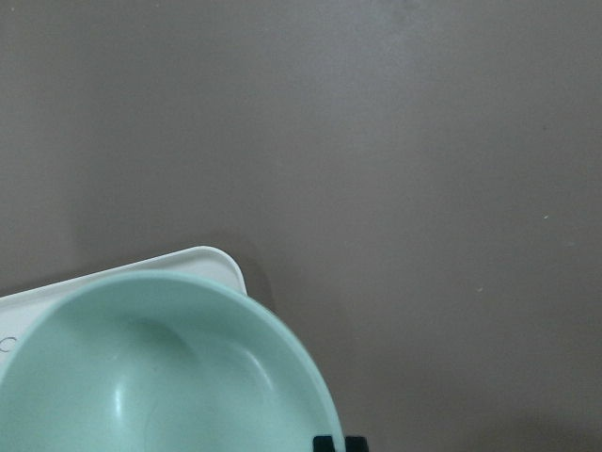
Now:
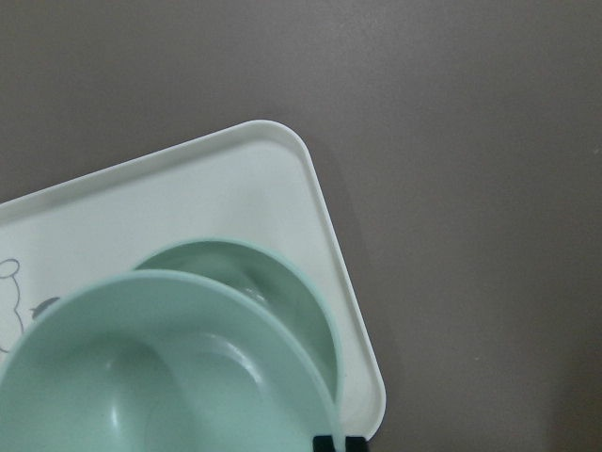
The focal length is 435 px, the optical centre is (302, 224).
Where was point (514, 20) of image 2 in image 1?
[418, 171]
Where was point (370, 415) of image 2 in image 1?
out of view
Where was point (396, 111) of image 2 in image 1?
[315, 242]
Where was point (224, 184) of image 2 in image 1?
hidden
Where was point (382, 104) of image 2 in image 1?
[304, 234]
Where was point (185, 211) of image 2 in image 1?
hidden
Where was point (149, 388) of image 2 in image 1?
out of view
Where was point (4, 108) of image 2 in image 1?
[8, 215]
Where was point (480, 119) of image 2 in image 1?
[382, 253]
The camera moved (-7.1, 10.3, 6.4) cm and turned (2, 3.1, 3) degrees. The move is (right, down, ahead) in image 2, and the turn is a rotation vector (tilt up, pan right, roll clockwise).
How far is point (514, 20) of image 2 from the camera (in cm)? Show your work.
Match in image 1: (418, 171)
Lens distortion: small
Corrected for the turn = (418, 171) rotated by (-2, -3.1, -3) degrees = (390, 182)
Parallax in y = 182 − 20 = 162 px
Pixels from centre = 182 − 224 = -42 px
Depth = (focal length × move down − pixels from centre × move ahead) ÷ parallax = (435 × 10.3 − (-42) × 6.4) ÷ 162 = (4480.5 − (-268.8)) ÷ 162 = 4749.3 ÷ 162 = 29.3 cm
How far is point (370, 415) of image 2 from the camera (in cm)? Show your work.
Match in image 1: out of view, so can't triangulate
Depth ≈ 27.7 cm
